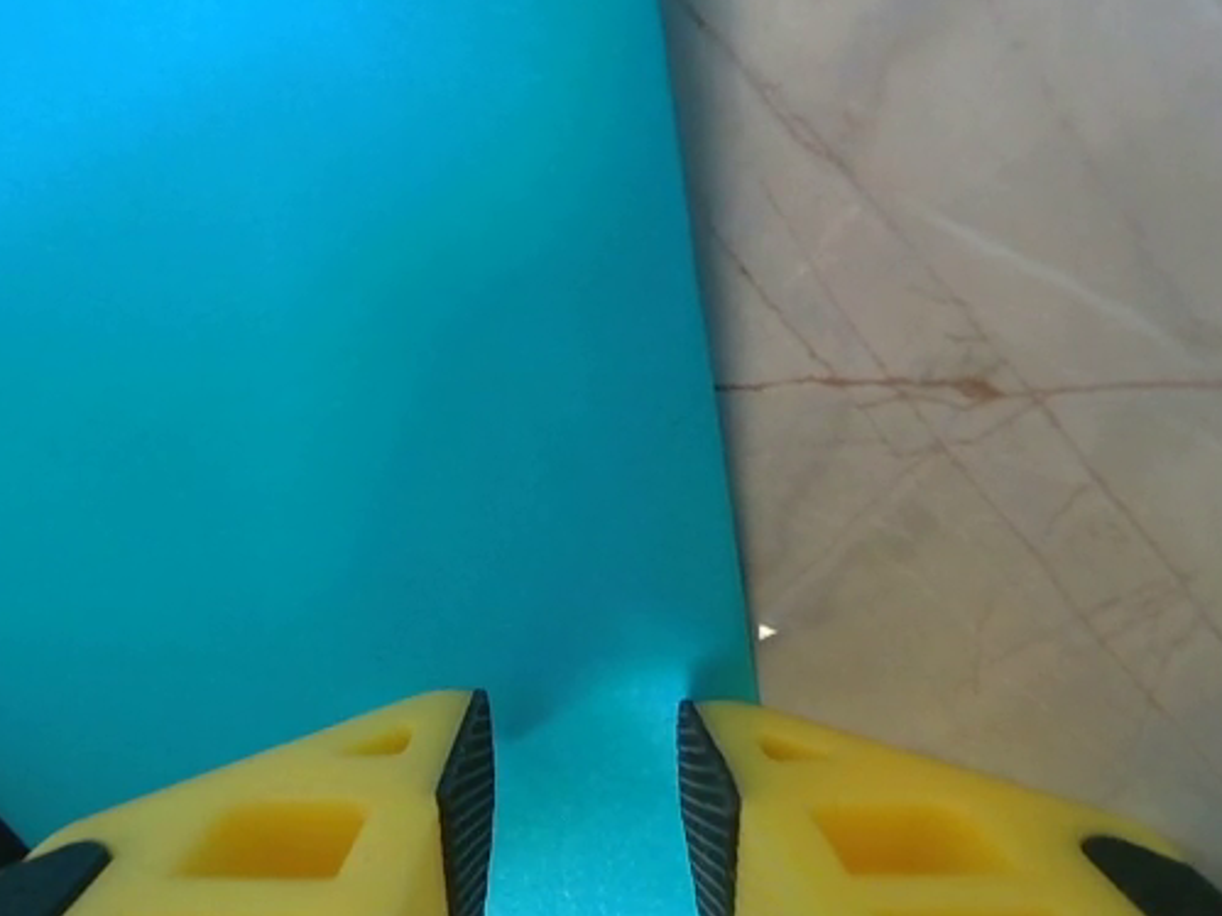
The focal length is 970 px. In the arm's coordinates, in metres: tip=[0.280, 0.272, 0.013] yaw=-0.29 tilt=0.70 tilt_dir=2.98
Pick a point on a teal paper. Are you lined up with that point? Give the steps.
Teal paper: pixel (285, 397)
Spot straight below the gripper: (591, 738)
Gap right in the picture ≈ -0.031 m
Gap up in the picture ≈ 0.030 m
Picture right, in the arm's axes = (cos(yaw), sin(yaw)) = (cos(-0.29), sin(-0.29)) = (0.958, -0.286)
Picture up, in the arm's axes = (-sin(yaw), cos(yaw)) = (0.286, 0.958)
Move = gap right × picture right + gap up × picture up = -0.031 × (0.958, -0.286) + 0.030 × (0.286, 0.958) = (-0.021, 0.038) m
Target = tip + move = (0.280, 0.272) + (-0.021, 0.038) = (0.259, 0.310) m
Length of the move = √((-0.021)² + 0.038²) = 0.043 m
Lined up (within 0.02 m)? 0.043 ≥ 0.02, so no
